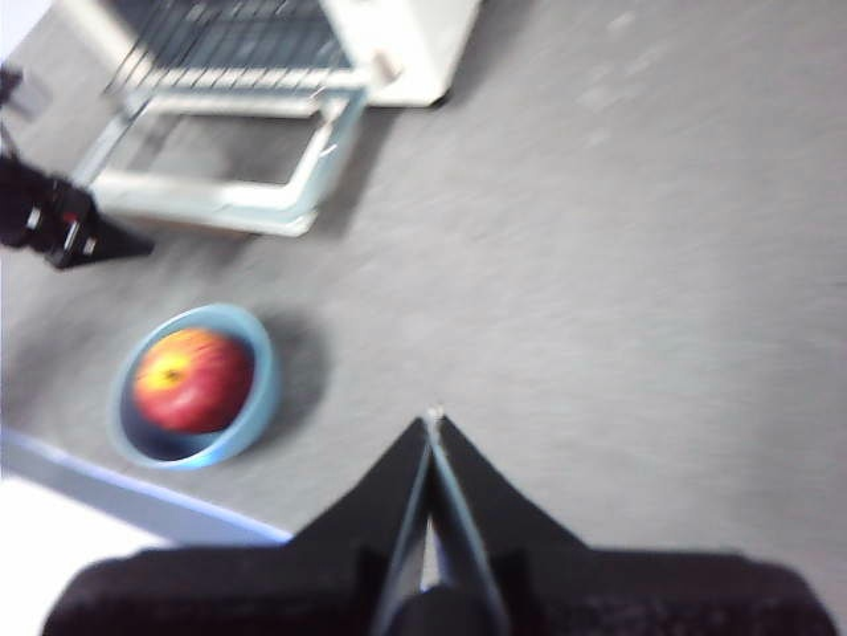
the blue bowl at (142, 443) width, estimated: 11.8 centimetres
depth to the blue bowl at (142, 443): 41.2 centimetres
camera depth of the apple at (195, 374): 40.6 centimetres
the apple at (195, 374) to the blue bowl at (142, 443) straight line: 6.2 centimetres
